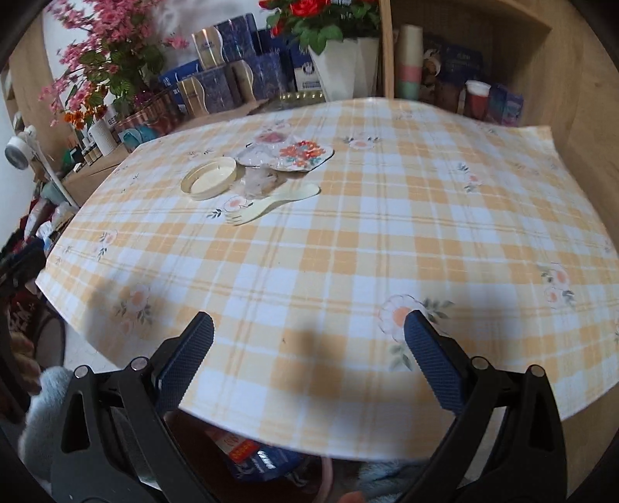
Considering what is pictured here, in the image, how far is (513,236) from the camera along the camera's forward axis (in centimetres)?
19.7

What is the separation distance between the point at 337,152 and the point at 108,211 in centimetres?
45.3

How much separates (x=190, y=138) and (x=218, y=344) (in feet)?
1.667

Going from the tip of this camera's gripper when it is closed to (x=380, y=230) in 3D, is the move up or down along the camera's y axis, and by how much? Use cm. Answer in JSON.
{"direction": "up", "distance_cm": 5.4}

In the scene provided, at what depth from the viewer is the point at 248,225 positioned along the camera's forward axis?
25.5 centimetres

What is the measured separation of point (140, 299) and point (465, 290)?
0.323 metres

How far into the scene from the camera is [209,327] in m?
0.099

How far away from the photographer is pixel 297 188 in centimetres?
28.3

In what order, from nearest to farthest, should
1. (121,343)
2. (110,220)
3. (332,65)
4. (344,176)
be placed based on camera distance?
(121,343), (344,176), (110,220), (332,65)

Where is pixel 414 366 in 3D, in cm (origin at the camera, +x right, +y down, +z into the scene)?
(7.5, 8.5, 14.5)

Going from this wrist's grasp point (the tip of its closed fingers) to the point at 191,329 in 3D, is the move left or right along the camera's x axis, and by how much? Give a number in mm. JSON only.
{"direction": "left", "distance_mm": 50}

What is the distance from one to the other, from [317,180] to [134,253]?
0.863ft

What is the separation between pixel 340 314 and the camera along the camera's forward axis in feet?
0.588

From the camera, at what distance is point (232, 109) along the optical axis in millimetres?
674

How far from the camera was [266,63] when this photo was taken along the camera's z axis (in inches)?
22.37

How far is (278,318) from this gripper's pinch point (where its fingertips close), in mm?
63

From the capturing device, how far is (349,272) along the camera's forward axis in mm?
202

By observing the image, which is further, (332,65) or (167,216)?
(332,65)

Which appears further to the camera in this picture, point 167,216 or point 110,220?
point 110,220

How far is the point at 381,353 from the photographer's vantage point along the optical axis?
15.5 cm

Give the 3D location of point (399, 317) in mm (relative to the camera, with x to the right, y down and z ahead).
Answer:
(69, 54, 170)

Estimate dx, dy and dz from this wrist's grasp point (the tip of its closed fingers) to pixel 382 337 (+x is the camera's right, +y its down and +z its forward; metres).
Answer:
(0.052, 0.029, 0.033)

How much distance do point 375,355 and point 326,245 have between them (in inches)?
4.36

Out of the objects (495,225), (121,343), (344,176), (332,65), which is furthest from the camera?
(332,65)

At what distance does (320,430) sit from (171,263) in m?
0.221

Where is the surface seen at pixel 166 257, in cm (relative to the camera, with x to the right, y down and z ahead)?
(-16.8, 1.1, 24.3)
